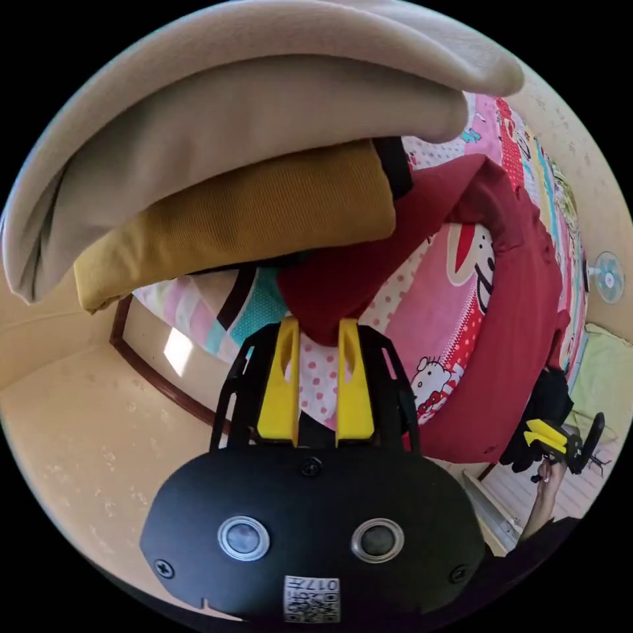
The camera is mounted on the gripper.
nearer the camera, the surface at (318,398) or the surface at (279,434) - The surface at (279,434)
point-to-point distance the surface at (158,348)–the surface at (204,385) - 0.344m
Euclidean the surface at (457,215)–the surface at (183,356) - 1.157m
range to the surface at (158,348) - 0.798m
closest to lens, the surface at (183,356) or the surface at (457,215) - The surface at (457,215)
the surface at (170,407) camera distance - 0.781m
